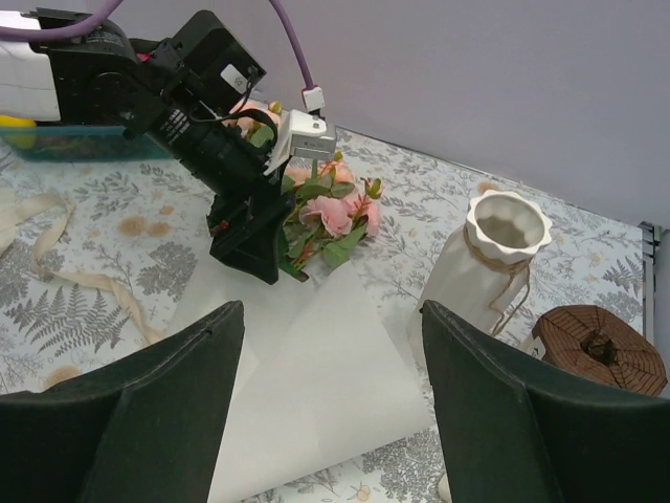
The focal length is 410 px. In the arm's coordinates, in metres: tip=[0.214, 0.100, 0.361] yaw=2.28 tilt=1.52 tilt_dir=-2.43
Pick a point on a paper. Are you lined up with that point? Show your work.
Paper: pixel (327, 393)
Where the gripper would land if lowered straight down: (318, 477)
Gap right in the image ≈ 0.007 m
Gap up in the image ≈ 0.089 m
Image right, in the arm's axes = (cos(yaw), sin(yaw)) = (cos(2.28), sin(2.28)) = (-0.651, 0.759)
Image up, in the arm's axes = (-sin(yaw), cos(yaw)) = (-0.759, -0.651)
Move = gap right * image right + gap up * image up = 0.007 * (-0.651, 0.759) + 0.089 * (-0.759, -0.651) = (-0.072, -0.053) m
Target = tip + move = (0.214, 0.100) + (-0.072, -0.053) = (0.142, 0.047) m
Distance to move = sqrt((-0.072)^2 + (-0.053)^2) = 0.089 m
Lined up (within 0.02 m)? 0.089 >= 0.02, so no
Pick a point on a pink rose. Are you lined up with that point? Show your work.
Pink rose: pixel (327, 210)
Where the gripper would land if lowered straight down: (318, 477)
Gap right in the image ≈ 0.001 m
Gap up in the image ≈ 0.314 m
Image right, in the arm's axes = (cos(yaw), sin(yaw)) = (cos(2.28), sin(2.28)) = (-0.651, 0.759)
Image up, in the arm's axes = (-sin(yaw), cos(yaw)) = (-0.759, -0.651)
Move = gap right * image right + gap up * image up = 0.001 * (-0.651, 0.759) + 0.314 * (-0.759, -0.651) = (-0.239, -0.204) m
Target = tip + move = (0.214, 0.100) + (-0.239, -0.204) = (-0.025, -0.104) m
Distance to move = sqrt((-0.239)^2 + (-0.204)^2) = 0.314 m
Lined up (within 0.02 m)? 0.314 >= 0.02, so no
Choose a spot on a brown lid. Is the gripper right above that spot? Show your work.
Brown lid: pixel (589, 343)
Where the gripper would land if lowered straight down: (318, 477)
Gap right in the image ≈ 0.274 m
Gap up in the image ≈ 0.110 m
Image right, in the arm's axes = (cos(yaw), sin(yaw)) = (cos(2.28), sin(2.28)) = (-0.651, 0.759)
Image up, in the arm's axes = (-sin(yaw), cos(yaw)) = (-0.759, -0.651)
Move = gap right * image right + gap up * image up = 0.274 * (-0.651, 0.759) + 0.110 * (-0.759, -0.651) = (-0.262, 0.136) m
Target = tip + move = (0.214, 0.100) + (-0.262, 0.136) = (-0.048, 0.236) m
Distance to move = sqrt((-0.262)^2 + 0.136^2) = 0.295 m
Lined up (within 0.02 m)? 0.295 >= 0.02, so no
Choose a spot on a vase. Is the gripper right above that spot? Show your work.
Vase: pixel (479, 272)
Where the gripper would land if lowered straight down: (318, 477)
Gap right in the image ≈ 0.129 m
Gap up in the image ≈ 0.124 m
Image right, in the arm's axes = (cos(yaw), sin(yaw)) = (cos(2.28), sin(2.28)) = (-0.651, 0.759)
Image up, in the arm's axes = (-sin(yaw), cos(yaw)) = (-0.759, -0.651)
Move = gap right * image right + gap up * image up = 0.129 * (-0.651, 0.759) + 0.124 * (-0.759, -0.651) = (-0.178, 0.017) m
Target = tip + move = (0.214, 0.100) + (-0.178, 0.017) = (0.036, 0.117) m
Distance to move = sqrt((-0.178)^2 + 0.017^2) = 0.179 m
Lined up (within 0.02 m)? 0.179 >= 0.02, so no
